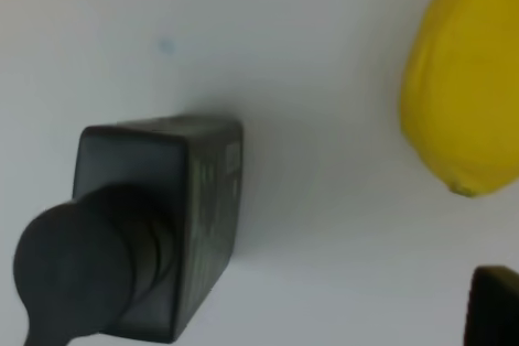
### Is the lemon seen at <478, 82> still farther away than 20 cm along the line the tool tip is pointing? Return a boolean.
False

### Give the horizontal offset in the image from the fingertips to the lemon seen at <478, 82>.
9.3 cm to the right

